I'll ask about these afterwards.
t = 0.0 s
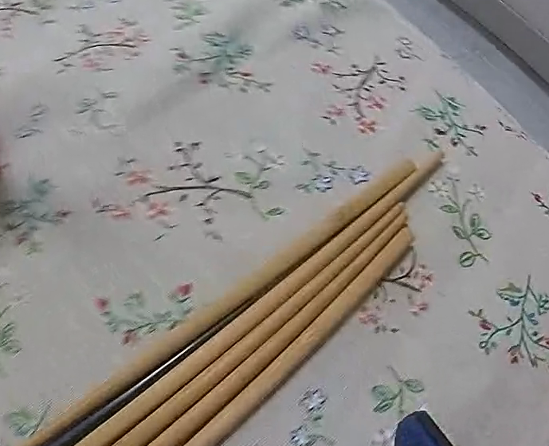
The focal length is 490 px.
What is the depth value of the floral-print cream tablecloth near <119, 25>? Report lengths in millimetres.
278 mm.
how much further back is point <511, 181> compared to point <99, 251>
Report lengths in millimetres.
36 mm.
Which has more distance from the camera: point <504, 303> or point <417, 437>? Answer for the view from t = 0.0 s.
Point <504, 303>.
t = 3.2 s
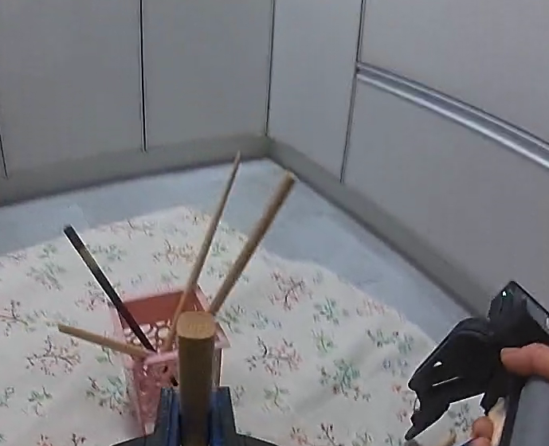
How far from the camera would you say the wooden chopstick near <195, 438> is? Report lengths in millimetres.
110 mm.
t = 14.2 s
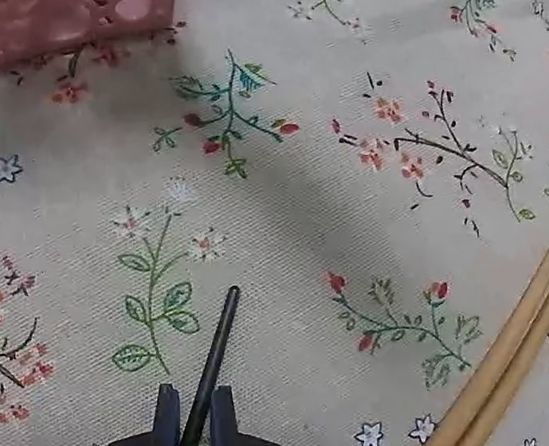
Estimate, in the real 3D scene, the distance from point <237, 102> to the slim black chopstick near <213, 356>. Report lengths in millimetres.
76 mm.
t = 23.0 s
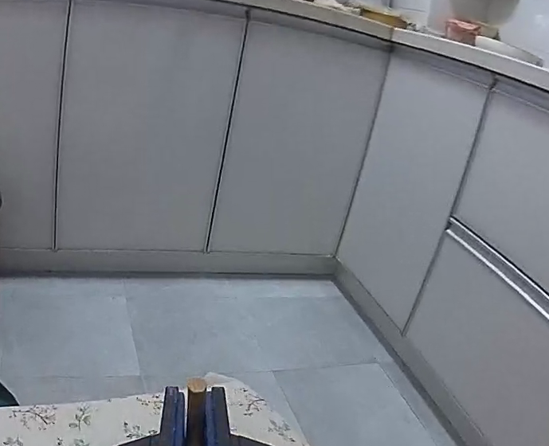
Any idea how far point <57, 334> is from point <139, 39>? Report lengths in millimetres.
695 mm.
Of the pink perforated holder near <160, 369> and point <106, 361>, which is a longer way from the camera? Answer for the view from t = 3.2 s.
Point <106, 361>.
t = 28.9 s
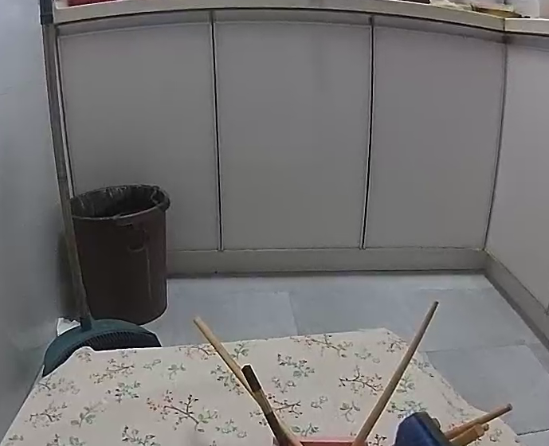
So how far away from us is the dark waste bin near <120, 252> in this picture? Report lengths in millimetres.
1070 mm.
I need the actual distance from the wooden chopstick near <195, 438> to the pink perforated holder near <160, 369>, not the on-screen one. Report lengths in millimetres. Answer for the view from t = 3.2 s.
241 mm.
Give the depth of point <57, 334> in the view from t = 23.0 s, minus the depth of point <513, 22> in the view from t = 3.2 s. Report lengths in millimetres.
248 mm.
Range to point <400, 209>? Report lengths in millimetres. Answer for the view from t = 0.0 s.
222 mm.
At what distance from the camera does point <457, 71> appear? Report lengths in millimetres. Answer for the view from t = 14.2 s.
178 mm.
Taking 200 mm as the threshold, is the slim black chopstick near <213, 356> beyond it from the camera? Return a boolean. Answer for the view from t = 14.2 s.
False
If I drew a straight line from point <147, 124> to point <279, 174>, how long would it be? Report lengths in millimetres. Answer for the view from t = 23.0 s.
377 mm.
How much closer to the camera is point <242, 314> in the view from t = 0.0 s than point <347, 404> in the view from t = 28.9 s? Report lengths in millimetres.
349 mm.
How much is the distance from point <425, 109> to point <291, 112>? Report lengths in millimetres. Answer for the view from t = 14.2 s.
52 mm.
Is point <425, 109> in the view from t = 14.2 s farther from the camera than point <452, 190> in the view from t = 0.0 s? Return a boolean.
False
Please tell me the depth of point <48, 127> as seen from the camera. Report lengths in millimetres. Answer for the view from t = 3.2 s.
1203 mm.
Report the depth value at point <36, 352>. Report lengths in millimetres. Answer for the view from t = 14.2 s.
112 mm.
